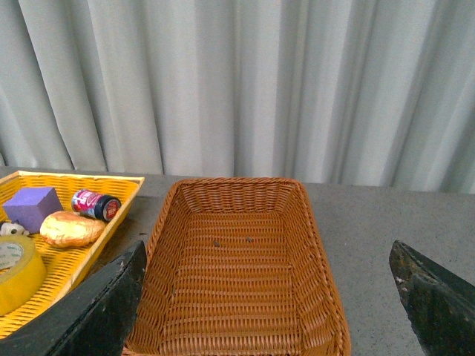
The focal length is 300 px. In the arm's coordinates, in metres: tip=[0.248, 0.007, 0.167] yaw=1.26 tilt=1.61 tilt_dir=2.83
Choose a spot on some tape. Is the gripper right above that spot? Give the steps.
Tape: at (11, 280)
Where the gripper would land: below the picture
Offset right in the picture ≈ -0.305 m
Offset up in the picture ≈ 0.192 m
Picture right, in the arm's axes = (cos(yaw), sin(yaw)) = (cos(1.26), sin(1.26)) = (0.306, 0.952)
Picture up, in the arm's axes = (-sin(yaw), cos(yaw)) = (-0.952, 0.306)
Move = offset right × picture right + offset up × picture up = -0.305 × (0.306, 0.952) + 0.192 × (-0.952, 0.306) = (-0.276, -0.232) m
Goal = tip + move = (0.248, 0.007) + (-0.276, -0.232) = (-0.028, -0.225) m
Distance to move = √((-0.276)² + (-0.232)²) = 0.361 m
Lined up (within 0.02 m)? 0.361 ≥ 0.02, so no
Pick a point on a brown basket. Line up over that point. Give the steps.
Brown basket: at (159, 245)
Where the gripper would land: below the picture
Offset right in the picture ≈ -0.126 m
Offset up in the picture ≈ 0.248 m
Picture right, in the arm's axes = (cos(yaw), sin(yaw)) = (cos(1.26), sin(1.26)) = (0.306, 0.952)
Picture up, in the arm's axes = (-sin(yaw), cos(yaw)) = (-0.952, 0.306)
Move = offset right × picture right + offset up × picture up = -0.126 × (0.306, 0.952) + 0.248 × (-0.952, 0.306) = (-0.275, -0.044) m
Goal = tip + move = (0.248, 0.007) + (-0.275, -0.044) = (-0.027, -0.037) m
Distance to move = √((-0.275)² + (-0.044)²) = 0.278 m
Lined up before the move (within 0.02 m)? 0.278 ≥ 0.02, so no
